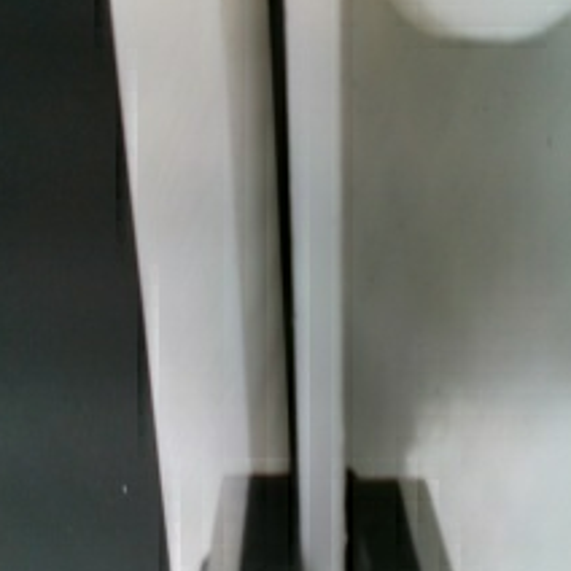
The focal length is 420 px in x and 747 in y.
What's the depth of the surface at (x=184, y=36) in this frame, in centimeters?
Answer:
7.3 centimeters
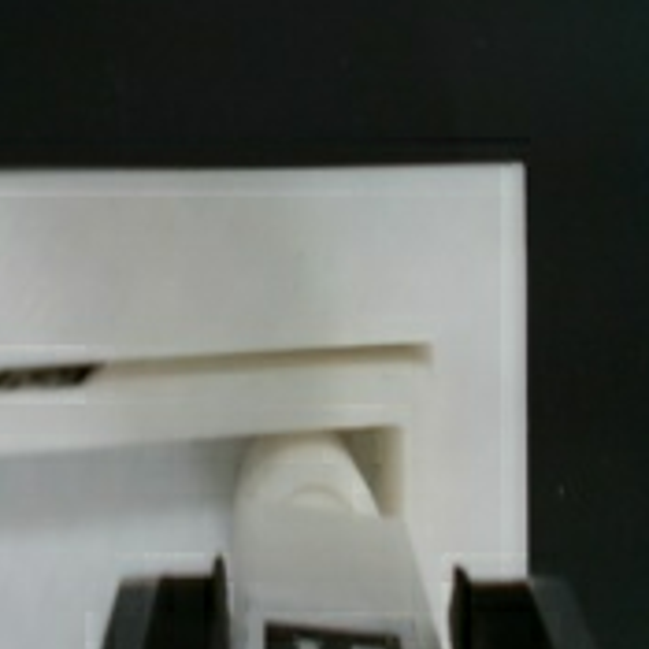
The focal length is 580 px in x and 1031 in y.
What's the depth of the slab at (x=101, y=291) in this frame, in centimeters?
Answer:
11.1 centimeters
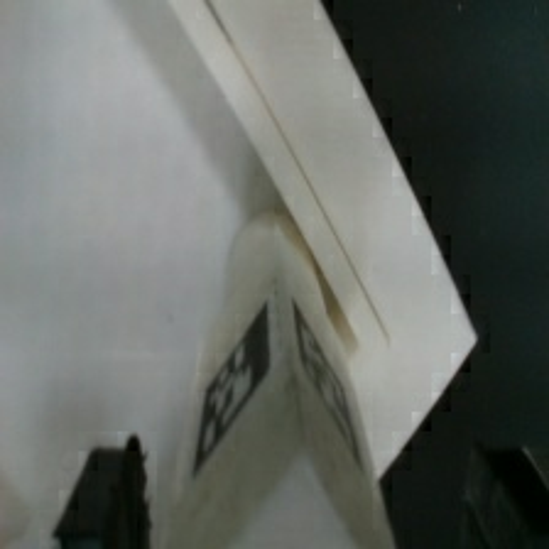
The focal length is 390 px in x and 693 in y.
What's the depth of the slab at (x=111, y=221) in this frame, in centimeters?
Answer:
13.7 centimeters
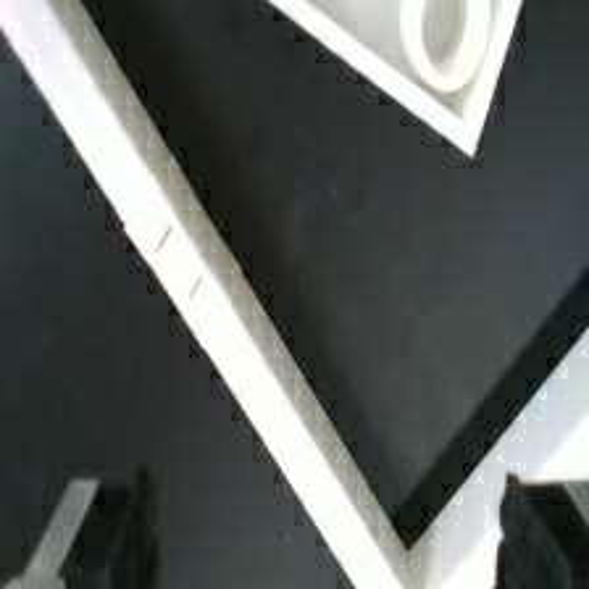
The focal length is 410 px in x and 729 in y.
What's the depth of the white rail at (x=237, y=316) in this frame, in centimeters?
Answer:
21.1 centimeters
